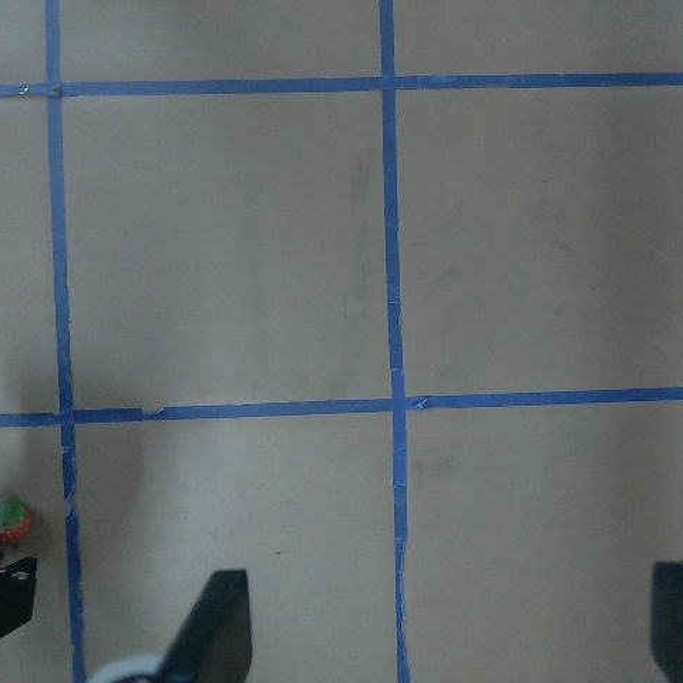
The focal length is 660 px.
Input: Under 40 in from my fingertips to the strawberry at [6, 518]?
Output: Yes.
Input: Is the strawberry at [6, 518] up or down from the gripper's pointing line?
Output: Down.
